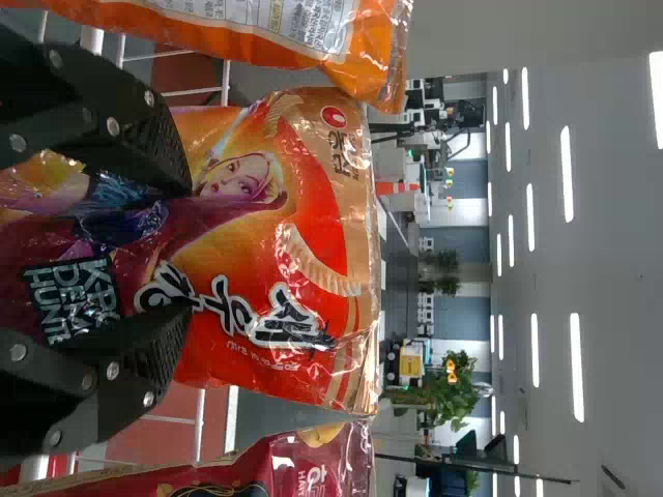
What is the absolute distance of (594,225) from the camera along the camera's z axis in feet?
12.798

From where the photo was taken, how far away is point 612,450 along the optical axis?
356.8cm

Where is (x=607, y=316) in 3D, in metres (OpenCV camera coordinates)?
(2.446, 0.635, 3.646)

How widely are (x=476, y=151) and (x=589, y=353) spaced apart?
435.1 centimetres

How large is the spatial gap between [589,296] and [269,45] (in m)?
4.570

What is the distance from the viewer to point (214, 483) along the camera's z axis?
0.546 ft

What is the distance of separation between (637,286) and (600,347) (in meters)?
0.837

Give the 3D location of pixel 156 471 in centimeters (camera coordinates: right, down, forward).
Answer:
(-7.6, 9.6, 17.2)

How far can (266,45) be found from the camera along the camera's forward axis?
0.649ft

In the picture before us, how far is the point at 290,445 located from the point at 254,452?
1.7 centimetres

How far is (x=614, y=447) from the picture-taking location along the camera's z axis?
3.531 m

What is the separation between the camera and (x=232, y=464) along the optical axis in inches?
7.00

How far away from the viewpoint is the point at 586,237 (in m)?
4.038

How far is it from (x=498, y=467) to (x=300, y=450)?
18.630 feet

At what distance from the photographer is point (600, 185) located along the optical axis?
3.769 metres

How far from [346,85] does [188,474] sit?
19.5cm

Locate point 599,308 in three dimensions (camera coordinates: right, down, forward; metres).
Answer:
(2.463, 0.582, 3.788)

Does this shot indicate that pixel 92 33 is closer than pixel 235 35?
No

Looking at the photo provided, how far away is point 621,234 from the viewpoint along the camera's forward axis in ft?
11.306
